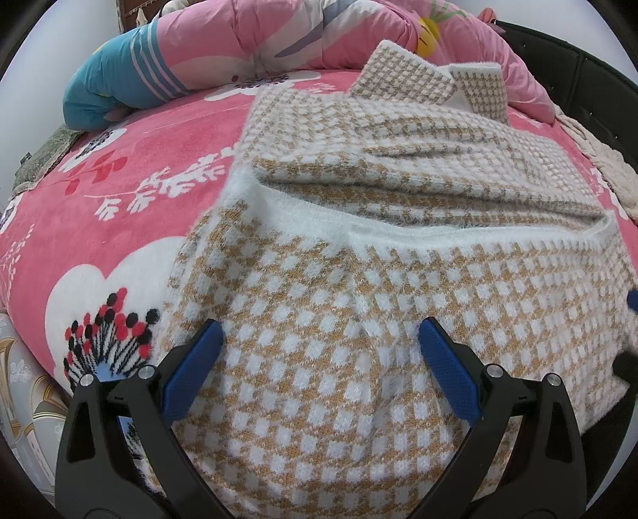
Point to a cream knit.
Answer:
(606, 168)

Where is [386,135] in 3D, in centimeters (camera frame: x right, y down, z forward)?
(5.1, -9.2, 17.1)

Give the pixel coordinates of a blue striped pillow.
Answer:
(116, 83)

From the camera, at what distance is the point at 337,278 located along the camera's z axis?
117 mm

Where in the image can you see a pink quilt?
[319,36]

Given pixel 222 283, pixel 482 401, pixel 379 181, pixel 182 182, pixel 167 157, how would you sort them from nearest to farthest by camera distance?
pixel 482 401 < pixel 222 283 < pixel 379 181 < pixel 182 182 < pixel 167 157

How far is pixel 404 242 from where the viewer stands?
0.12 m

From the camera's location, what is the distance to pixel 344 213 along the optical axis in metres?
0.14

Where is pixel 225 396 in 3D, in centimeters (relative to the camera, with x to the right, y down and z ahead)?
(-4.2, 6.2, 8.8)

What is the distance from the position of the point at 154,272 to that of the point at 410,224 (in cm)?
16.1

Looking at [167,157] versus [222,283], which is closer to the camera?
[222,283]

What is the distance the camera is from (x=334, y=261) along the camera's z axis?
12.0cm

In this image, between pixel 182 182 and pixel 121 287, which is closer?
pixel 121 287

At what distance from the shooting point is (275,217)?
133mm

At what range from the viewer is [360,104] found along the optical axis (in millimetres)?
191

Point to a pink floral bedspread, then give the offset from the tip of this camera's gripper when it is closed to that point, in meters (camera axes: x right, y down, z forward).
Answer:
(119, 191), offset (-0.219, -0.102, 0.063)

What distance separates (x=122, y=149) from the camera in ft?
0.89

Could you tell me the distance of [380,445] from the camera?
0.08 metres

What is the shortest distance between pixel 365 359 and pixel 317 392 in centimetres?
2.4

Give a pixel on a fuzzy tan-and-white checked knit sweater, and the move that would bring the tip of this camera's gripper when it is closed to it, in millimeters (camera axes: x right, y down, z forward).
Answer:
(359, 303), offset (17, -13, -23)

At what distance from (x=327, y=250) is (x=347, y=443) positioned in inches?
3.55

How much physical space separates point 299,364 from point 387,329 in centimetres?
4.0
